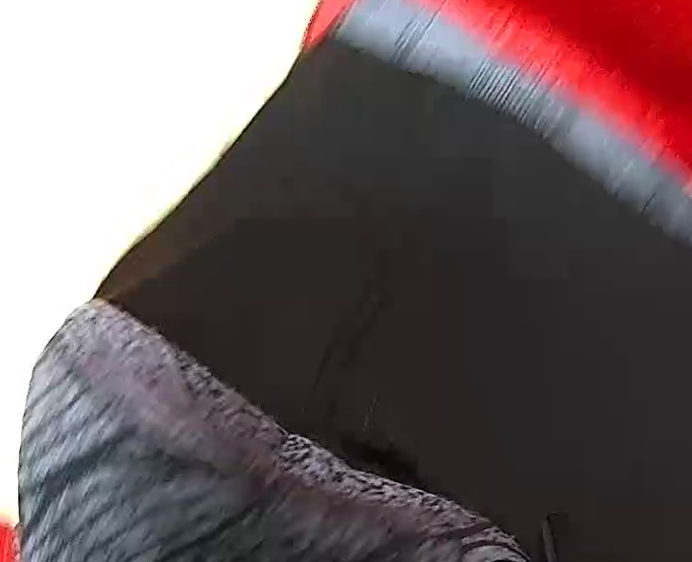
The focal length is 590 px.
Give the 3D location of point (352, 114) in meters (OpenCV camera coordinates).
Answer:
(0.000, -0.082, 0.282)

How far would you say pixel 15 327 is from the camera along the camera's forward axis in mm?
208

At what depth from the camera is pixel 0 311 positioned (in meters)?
0.209

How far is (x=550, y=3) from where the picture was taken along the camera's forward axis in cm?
36.4

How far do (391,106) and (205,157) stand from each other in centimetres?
9.7

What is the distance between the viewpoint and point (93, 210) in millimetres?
232

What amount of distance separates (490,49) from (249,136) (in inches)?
6.72

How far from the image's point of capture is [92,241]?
8.91 inches

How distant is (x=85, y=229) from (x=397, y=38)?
0.197 m

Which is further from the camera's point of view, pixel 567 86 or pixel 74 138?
pixel 567 86

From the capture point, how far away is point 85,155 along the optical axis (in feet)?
0.795

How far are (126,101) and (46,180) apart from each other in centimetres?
5.4

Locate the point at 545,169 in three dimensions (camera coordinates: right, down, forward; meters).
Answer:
(0.105, -0.063, 0.302)

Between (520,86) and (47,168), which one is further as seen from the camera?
(520,86)

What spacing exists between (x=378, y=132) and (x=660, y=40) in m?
0.231

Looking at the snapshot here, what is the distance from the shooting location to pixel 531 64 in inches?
14.26

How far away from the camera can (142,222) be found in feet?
0.775

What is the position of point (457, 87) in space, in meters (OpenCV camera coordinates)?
(0.057, -0.108, 0.310)

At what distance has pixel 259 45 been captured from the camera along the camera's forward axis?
0.296 metres

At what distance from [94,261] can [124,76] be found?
0.102 meters
